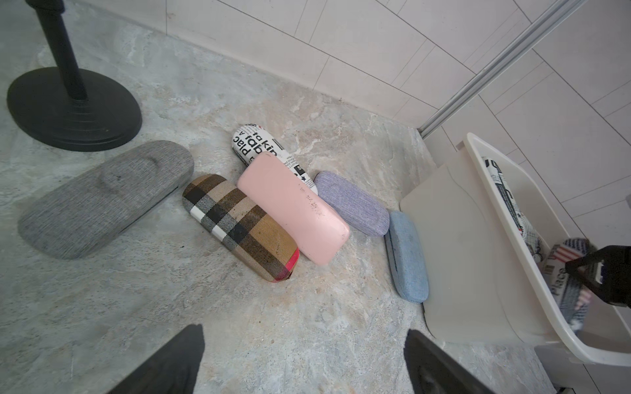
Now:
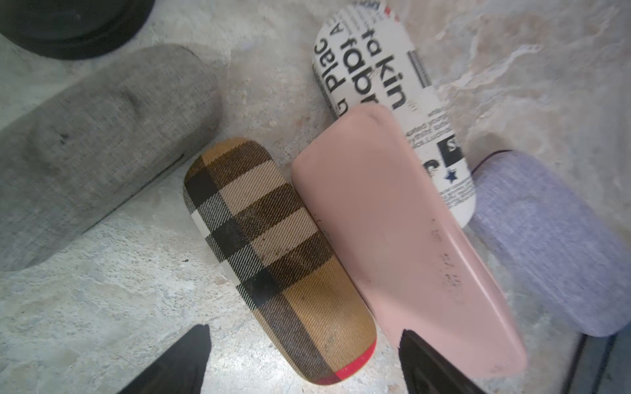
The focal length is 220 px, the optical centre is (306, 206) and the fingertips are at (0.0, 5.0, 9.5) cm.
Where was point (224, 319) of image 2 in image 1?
[214, 275]
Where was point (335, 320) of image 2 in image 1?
[277, 238]
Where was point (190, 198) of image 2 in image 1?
[189, 202]
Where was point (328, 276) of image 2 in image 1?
[268, 220]
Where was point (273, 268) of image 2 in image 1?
[242, 221]
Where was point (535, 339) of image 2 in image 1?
[369, 249]
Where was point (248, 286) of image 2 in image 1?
[231, 234]
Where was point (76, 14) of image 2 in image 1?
[106, 129]
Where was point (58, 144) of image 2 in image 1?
[116, 180]
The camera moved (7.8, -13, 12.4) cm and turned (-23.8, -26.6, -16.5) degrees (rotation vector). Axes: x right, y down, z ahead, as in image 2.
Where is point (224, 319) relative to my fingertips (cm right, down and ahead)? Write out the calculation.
In image 1: (214, 275)
Lens distortion: small
With the camera's turn undone = (214, 275) rotated by (23.8, 26.6, 16.5) degrees = (321, 167)
Parallax in y = 167 − 319 = -152 px
Pixels from centre = 167 − 206 = -39 px
Depth = (focal length × move down − pixels from centre × move ahead) / parallax = (220 × (-13) − (-39) × 12.4) / (-152) = (-2860 − (-483.6)) / (-152) = -2376.4 / (-152) = 15.6 cm
Right of the camera ≈ -5.9 cm
Down from the camera ≈ 7.6 cm
Offset = (right, down, depth) − fingertips = (-5.9, 7.6, 15.6) − (0.0, 5.0, 9.5) = (-5.9, 2.6, 6.1) cm
Between the fingers? no
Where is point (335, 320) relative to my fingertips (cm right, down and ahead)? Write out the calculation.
In image 1: (277, 238)
Lens distortion: small
With the camera's turn undone = (277, 238) rotated by (23.8, 26.6, 16.5) degrees = (389, 149)
Parallax in y = 149 − 320 = -171 px
Pixels from centre = 149 − 206 = -57 px
Depth = (focal length × move down − pixels from centre × move ahead) / parallax = (220 × (-13) − (-57) × 12.4) / (-171) = (-2860 − (-706.8)) / (-171) = -2153.2 / (-171) = 12.6 cm
Right of the camera ≈ 1.7 cm
Down from the camera ≈ 6.1 cm
Offset = (right, down, depth) − fingertips = (1.7, 6.1, 12.6) − (0.0, 5.0, 9.5) = (1.7, 1.1, 3.1) cm
Between the fingers? no
